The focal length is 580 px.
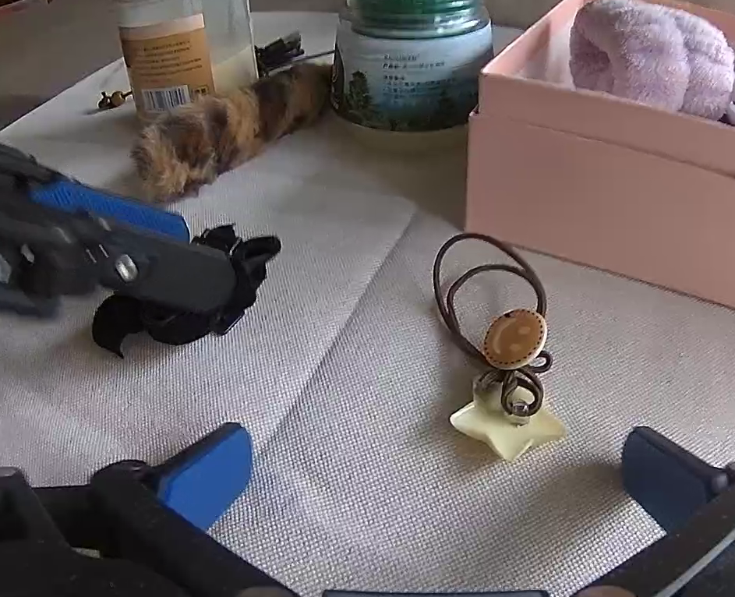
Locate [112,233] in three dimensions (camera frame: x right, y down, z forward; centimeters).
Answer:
(-6.2, -1.5, 13.2)

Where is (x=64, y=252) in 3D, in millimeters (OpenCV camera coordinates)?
(-69, -10, 119)

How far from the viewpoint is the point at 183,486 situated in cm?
9.9

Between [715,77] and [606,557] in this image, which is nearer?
[606,557]

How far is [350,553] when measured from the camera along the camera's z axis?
134 millimetres

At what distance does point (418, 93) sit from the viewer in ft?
0.80

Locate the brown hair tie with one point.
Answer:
(490, 305)

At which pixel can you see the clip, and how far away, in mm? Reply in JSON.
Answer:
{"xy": [181, 327], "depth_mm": 179}

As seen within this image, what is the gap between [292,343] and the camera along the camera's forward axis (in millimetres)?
187

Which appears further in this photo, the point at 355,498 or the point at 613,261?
the point at 613,261

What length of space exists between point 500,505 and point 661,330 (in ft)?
0.28

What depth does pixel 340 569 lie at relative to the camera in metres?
0.13

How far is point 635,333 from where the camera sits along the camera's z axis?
178mm

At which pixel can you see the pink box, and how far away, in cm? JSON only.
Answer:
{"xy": [701, 227], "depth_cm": 17.0}

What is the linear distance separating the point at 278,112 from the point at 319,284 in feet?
0.35

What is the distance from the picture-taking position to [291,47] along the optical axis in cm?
37.8

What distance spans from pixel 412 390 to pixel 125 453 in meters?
0.09

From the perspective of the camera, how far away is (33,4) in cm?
115.1

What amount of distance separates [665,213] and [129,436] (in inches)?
7.32

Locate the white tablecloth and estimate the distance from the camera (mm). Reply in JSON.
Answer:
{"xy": [350, 469], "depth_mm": 152}

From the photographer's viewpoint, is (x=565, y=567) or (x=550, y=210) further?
(x=550, y=210)
